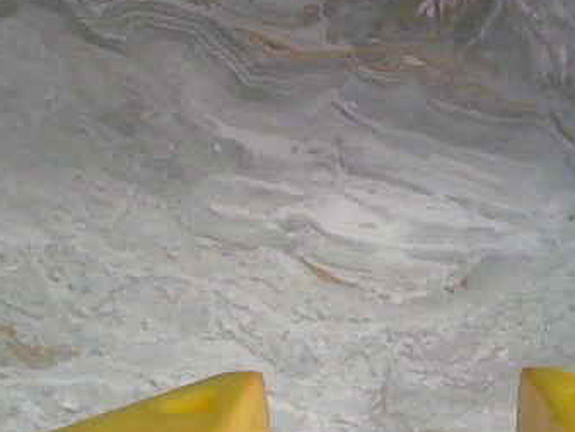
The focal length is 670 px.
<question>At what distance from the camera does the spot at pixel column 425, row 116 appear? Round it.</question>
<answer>About 10 inches.</answer>
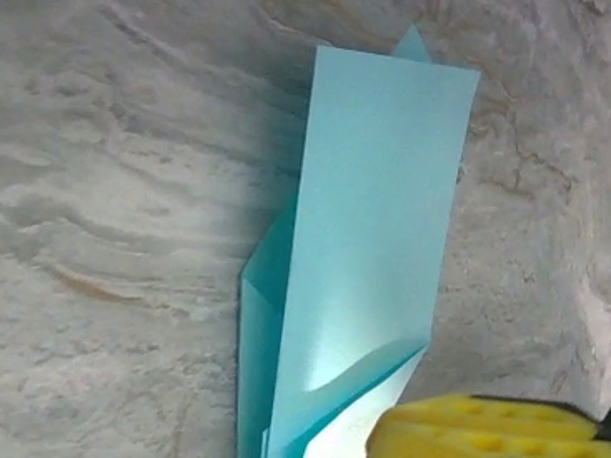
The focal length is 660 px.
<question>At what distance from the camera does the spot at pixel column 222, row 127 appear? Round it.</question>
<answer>About 6 inches.</answer>
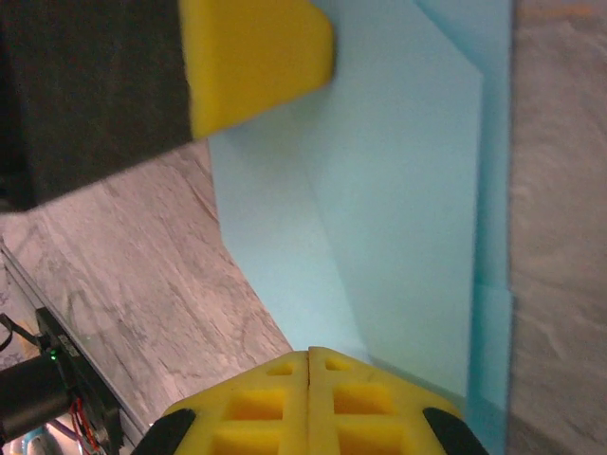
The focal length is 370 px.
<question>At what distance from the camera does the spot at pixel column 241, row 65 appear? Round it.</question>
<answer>About 3 inches.</answer>
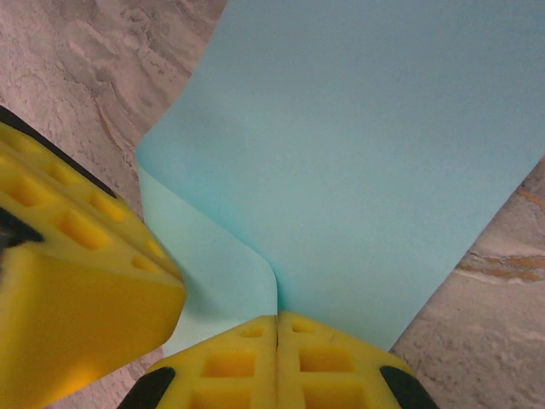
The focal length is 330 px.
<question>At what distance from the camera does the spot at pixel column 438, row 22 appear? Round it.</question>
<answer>About 3 inches.</answer>
